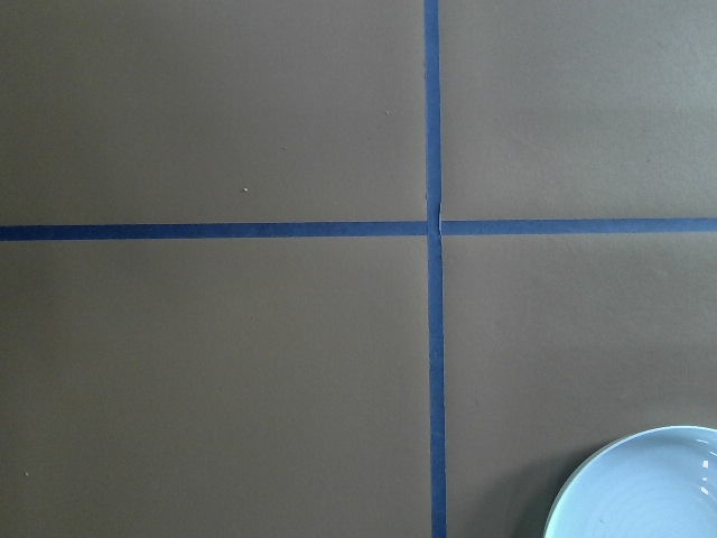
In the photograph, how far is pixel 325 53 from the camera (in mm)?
351

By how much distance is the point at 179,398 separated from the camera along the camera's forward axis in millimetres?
351

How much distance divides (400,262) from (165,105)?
187mm

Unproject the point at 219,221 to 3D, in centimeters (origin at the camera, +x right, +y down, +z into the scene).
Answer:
(-9.2, -3.8, 35.0)

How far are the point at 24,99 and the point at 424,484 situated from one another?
1.207 ft

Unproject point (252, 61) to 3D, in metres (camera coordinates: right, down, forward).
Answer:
(-0.070, -0.144, 0.349)

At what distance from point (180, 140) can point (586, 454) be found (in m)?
0.347

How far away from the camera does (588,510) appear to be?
13.90 inches

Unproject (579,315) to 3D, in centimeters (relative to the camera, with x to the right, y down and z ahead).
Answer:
(15.2, 2.5, 36.1)

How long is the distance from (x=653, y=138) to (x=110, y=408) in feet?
1.345

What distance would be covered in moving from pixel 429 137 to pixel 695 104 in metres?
0.186

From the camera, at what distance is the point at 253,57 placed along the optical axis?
0.349 metres

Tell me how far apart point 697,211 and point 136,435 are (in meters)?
0.410

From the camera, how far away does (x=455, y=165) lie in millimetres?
356

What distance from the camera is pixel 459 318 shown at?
0.358 m

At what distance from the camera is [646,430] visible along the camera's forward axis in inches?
13.98

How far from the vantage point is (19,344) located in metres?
0.346

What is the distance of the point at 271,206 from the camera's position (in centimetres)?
35.2
